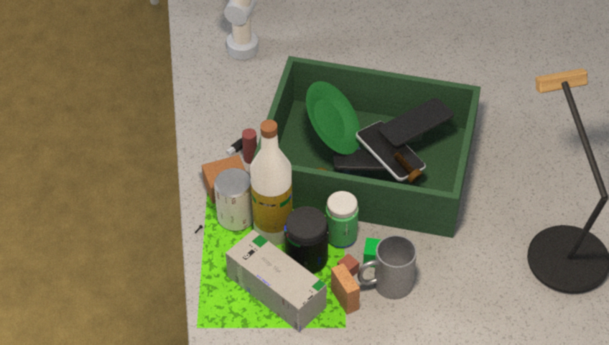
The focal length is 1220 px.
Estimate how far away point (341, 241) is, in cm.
232.7
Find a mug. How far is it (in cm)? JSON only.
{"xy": [389, 275], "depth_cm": 221.5}
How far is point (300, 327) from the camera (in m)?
2.21
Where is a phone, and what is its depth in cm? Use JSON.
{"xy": [416, 121], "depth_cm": 242.2}
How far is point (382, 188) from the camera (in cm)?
229.8
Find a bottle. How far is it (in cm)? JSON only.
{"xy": [271, 186], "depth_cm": 221.6}
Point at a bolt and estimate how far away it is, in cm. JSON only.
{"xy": [408, 169], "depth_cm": 235.4}
